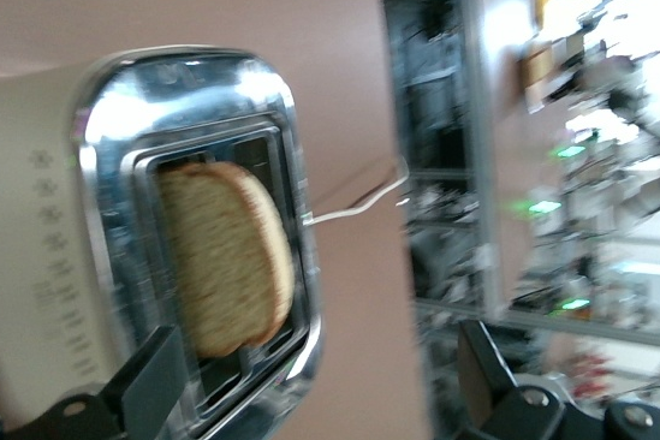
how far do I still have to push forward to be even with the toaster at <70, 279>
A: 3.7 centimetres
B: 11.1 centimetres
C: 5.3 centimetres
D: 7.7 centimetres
C
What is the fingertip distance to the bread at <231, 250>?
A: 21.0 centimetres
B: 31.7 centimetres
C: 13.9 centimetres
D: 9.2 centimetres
D
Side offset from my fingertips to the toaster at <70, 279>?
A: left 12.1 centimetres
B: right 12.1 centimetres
A
